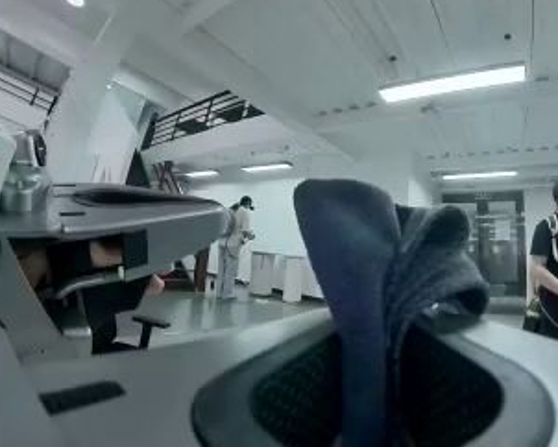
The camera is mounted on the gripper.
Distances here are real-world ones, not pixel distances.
- direct distance pixel (x=278, y=111)–pixel (x=259, y=26): 1.2 m
- depth reading for pixel (x=213, y=63): 2.5 m
- estimated 3D distance, pixel (x=163, y=239) to pixel (x=355, y=17): 2.3 m
- Euclidean pixel (x=303, y=71)–pixel (x=213, y=63): 0.9 m
- pixel (x=303, y=71) camera range: 2.6 m
